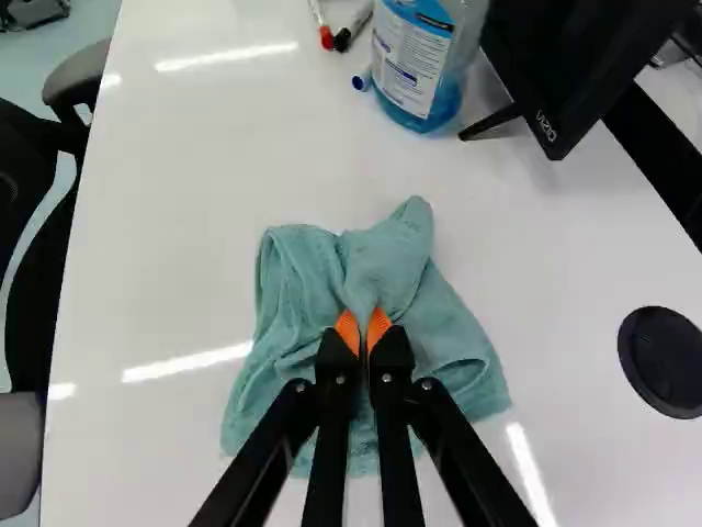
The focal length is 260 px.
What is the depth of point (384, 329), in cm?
16.1
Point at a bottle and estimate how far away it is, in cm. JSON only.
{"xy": [425, 38], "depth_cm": 21.6}
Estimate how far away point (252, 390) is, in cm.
17.4
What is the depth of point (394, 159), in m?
0.28
